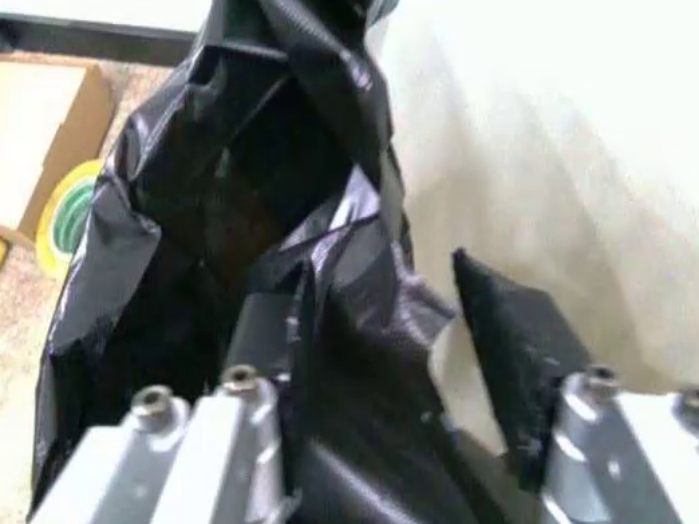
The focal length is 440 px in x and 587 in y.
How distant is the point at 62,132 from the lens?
1.813 ft

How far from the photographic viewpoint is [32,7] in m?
0.65

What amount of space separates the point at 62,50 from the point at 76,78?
151 millimetres

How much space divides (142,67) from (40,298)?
0.916 feet

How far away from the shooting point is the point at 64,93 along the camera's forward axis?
22.39 inches

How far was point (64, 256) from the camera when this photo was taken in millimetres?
495

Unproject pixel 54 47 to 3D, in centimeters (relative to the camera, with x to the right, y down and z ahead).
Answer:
(-47.0, -25.5, 68.0)

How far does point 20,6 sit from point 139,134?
0.71m

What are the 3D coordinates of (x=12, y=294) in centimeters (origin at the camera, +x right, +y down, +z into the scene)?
(-43.8, 3.1, 54.5)

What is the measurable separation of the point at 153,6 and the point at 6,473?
0.45m

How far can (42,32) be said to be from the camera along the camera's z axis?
2.204ft

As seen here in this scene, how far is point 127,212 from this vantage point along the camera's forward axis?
151 mm

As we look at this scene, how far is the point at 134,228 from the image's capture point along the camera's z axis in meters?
0.15

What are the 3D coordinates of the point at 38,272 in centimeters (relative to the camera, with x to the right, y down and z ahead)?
(-40.6, 1.0, 54.9)

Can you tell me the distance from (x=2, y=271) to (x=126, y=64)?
0.901ft

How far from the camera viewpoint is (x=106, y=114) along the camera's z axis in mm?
604

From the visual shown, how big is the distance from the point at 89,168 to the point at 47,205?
62 millimetres

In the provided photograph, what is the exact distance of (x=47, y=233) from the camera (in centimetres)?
51.6
